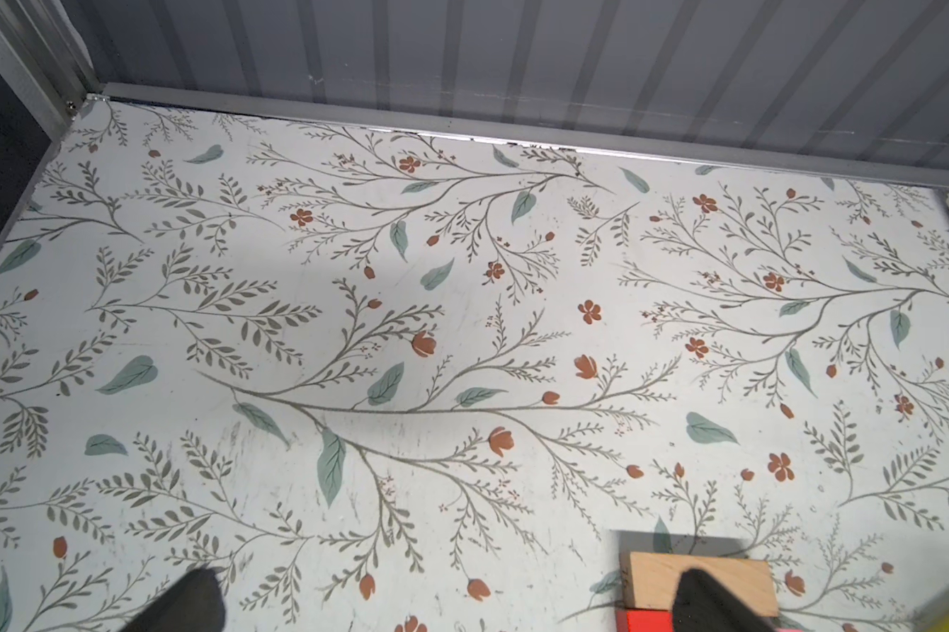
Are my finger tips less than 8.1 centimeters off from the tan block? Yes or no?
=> No
